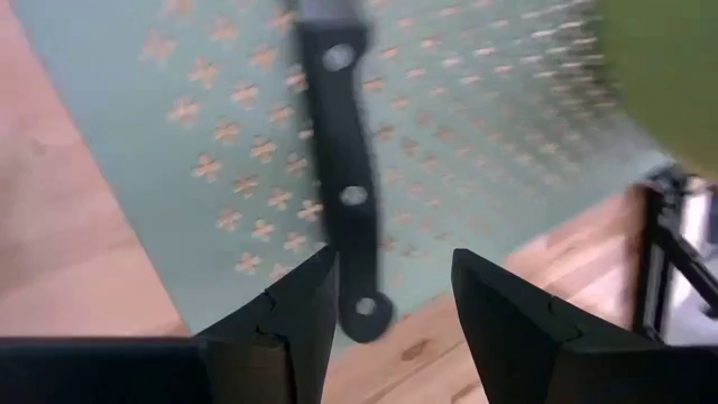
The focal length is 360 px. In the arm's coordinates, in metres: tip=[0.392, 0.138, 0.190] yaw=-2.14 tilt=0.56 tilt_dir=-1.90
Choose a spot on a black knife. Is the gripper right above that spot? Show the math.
Black knife: at (341, 192)
Going straight down, the gripper lands at: (367, 252)
Offset right in the image ≈ -0.008 m
Offset up in the image ≈ 0.021 m
Image right, in the arm's axes = (cos(yaw), sin(yaw)) = (cos(-2.14), sin(-2.14)) = (-0.539, -0.842)
Image up, in the arm's axes = (-sin(yaw), cos(yaw)) = (0.842, -0.539)
Move = offset right * image right + offset up * image up = -0.008 * (-0.539, -0.842) + 0.021 * (0.842, -0.539) = (0.022, -0.005) m
Goal = tip + move = (0.392, 0.138) + (0.022, -0.005) = (0.414, 0.133) m
Distance to move = sqrt(0.022^2 + (-0.005)^2) = 0.023 m
Lined up (within 0.02 m)? 0.023 >= 0.02, so no
